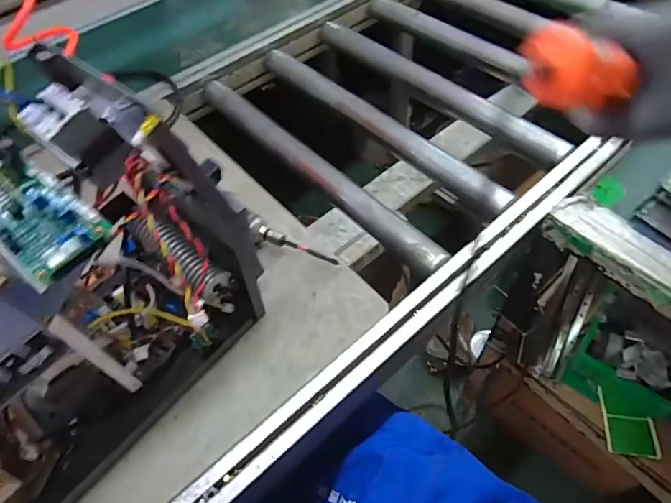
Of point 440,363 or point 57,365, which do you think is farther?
point 440,363

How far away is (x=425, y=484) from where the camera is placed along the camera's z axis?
0.497 metres

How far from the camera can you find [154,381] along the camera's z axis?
1.620 feet

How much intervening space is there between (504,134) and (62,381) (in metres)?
0.728

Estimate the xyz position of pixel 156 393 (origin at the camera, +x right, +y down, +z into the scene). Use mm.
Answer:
(-196, 156, 490)

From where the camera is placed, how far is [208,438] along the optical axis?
1.536 feet

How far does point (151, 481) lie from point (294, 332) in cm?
21.0

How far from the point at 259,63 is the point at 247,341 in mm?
638

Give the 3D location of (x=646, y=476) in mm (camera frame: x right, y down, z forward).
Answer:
(530, 383, 754)

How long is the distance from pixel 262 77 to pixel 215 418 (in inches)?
27.97

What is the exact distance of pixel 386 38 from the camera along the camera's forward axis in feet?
4.064

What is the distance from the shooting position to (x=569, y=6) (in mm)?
1021

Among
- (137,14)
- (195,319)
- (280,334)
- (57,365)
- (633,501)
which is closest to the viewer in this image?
(195,319)

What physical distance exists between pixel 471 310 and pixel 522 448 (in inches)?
14.05

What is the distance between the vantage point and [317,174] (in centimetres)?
73.3

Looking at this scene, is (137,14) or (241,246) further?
(137,14)

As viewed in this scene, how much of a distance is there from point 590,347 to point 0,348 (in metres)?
0.845

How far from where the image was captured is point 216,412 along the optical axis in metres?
0.485

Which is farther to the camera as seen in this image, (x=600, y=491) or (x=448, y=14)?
(x=448, y=14)

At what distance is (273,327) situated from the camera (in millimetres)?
543

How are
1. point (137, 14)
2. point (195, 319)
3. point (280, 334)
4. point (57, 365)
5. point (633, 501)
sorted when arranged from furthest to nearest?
1. point (137, 14)
2. point (633, 501)
3. point (280, 334)
4. point (57, 365)
5. point (195, 319)

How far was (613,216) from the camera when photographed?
1.845ft

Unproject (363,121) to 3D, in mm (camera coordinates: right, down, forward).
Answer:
(50, -236, 804)
